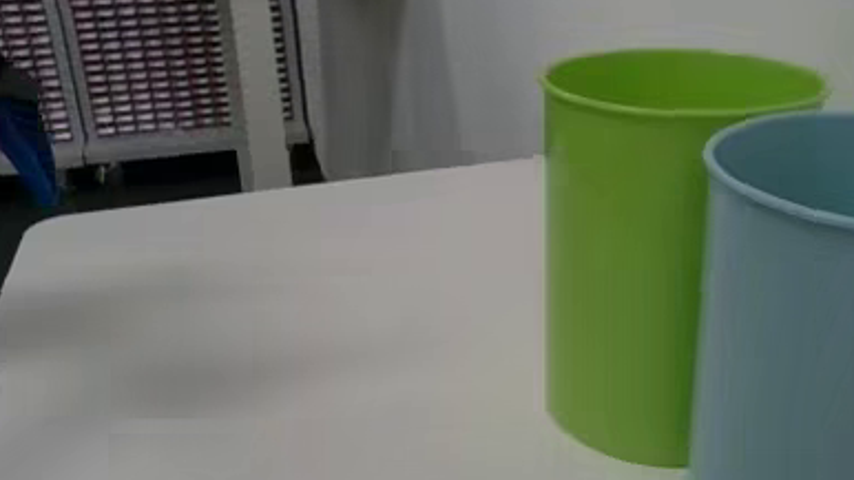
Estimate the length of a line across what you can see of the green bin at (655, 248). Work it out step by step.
True size ≈ 25.9 cm
Edges: (558, 422), (698, 52)
Size in pixels = √((698 - 558)² + (422 - 52)²) = 396 px
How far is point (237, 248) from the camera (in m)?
0.866
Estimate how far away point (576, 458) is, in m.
0.549
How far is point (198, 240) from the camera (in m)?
0.886
